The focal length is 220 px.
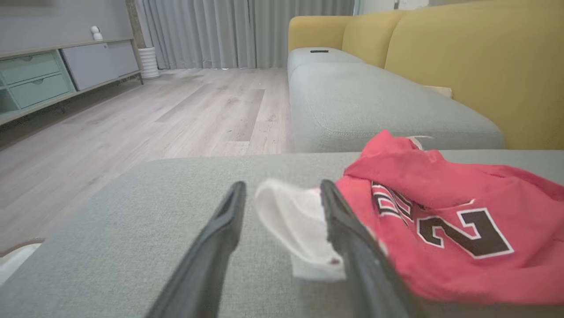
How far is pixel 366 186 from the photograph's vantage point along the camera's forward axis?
0.22 metres

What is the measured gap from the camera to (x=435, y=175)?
238 millimetres

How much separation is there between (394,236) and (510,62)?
0.81 metres

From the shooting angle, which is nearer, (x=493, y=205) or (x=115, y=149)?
(x=493, y=205)

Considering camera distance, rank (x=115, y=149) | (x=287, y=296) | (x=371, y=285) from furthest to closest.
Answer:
(x=115, y=149), (x=287, y=296), (x=371, y=285)

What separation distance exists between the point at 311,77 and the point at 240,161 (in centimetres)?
81.2

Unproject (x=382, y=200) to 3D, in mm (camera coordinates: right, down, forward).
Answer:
(95, 30, 203)

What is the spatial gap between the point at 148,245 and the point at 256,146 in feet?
3.25

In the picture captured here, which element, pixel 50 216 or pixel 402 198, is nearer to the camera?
pixel 402 198

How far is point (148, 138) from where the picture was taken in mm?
1287

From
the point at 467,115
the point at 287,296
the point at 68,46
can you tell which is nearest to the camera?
the point at 287,296

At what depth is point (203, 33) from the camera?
3.14 metres

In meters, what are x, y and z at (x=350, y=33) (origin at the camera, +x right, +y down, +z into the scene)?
(0.678, -1.352, 2.123)

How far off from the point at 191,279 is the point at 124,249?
0.724ft

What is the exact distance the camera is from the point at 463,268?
17.2 centimetres

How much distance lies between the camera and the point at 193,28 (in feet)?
10.16

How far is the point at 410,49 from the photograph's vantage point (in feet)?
3.72

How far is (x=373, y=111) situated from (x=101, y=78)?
2.37 meters

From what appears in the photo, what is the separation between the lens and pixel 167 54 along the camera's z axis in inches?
129.06

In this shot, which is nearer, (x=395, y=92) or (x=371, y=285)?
(x=371, y=285)

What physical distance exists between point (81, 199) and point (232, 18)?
319.5 cm

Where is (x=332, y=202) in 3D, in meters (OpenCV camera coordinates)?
(0.021, 0.014, 0.089)

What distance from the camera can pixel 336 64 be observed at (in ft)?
4.13
